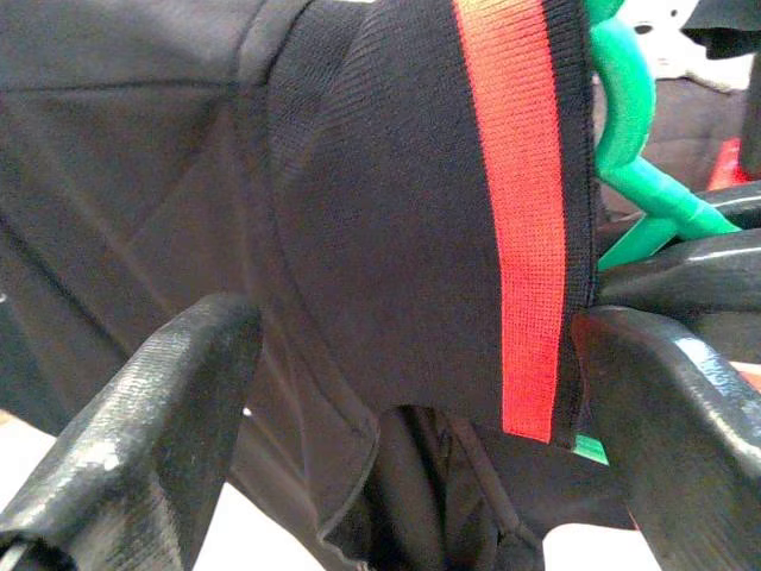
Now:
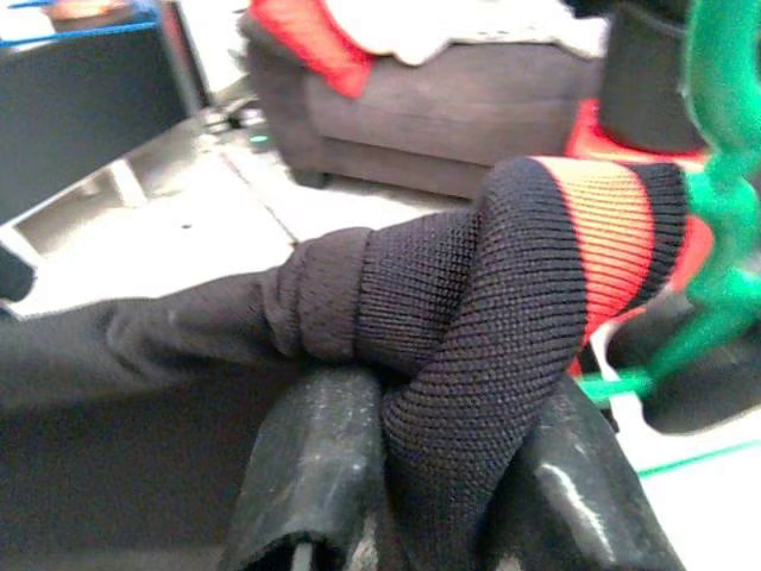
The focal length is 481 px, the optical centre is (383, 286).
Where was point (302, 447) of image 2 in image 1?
on the gripper
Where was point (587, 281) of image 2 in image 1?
moved
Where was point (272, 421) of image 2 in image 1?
on the gripper
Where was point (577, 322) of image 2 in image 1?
on the gripper
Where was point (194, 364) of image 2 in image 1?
on the gripper
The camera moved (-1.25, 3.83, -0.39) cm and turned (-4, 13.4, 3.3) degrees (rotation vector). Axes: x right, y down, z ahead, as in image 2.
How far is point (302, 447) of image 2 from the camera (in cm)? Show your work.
In image 1: it moves with the camera, so can't triangulate
Depth ≈ 5.8 cm
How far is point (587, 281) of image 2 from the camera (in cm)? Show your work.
In image 1: it moved, so can't triangulate
Depth ≈ 6.2 cm
